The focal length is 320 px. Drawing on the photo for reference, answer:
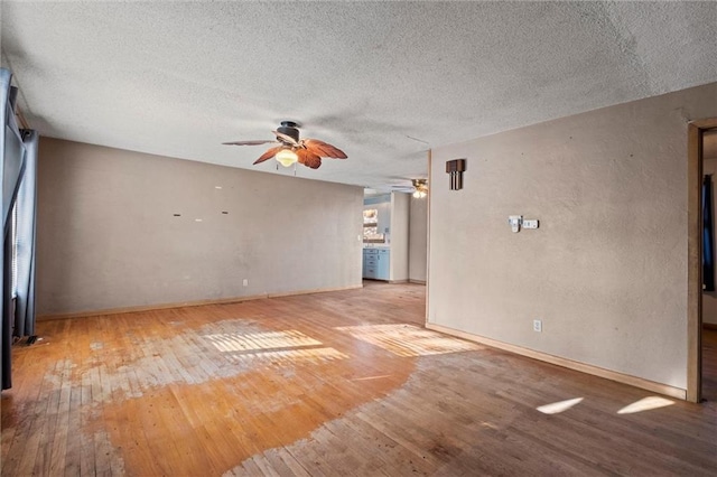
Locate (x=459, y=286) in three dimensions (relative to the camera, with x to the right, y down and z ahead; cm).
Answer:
(126, 59, 401)

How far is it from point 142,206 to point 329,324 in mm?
3462

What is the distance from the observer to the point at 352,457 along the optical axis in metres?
1.75

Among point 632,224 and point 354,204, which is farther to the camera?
point 354,204

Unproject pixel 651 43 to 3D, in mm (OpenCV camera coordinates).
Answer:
(1801, -1202, 1980)

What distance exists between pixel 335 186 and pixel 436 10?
5.76 m

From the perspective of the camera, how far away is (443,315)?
420cm

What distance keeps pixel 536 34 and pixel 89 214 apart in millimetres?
5684

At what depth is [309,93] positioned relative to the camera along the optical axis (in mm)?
2773

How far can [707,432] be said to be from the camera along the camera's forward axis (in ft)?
6.62

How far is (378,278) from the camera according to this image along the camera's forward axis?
9.11 metres

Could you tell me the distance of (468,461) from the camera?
1.72m

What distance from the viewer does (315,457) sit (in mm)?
1742

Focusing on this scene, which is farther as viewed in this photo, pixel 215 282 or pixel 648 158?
pixel 215 282

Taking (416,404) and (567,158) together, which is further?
(567,158)

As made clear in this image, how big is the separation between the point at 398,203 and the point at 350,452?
748cm

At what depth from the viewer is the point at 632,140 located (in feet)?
9.05

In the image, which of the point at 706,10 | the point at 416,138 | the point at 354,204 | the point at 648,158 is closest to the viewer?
the point at 706,10

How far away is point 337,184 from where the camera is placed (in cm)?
747

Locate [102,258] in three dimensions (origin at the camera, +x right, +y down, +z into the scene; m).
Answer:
(-3.75, 0.29, 4.72)

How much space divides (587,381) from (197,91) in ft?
13.7

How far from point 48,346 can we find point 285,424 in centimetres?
307

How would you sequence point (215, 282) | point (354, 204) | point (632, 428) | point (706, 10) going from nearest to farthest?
point (706, 10), point (632, 428), point (215, 282), point (354, 204)
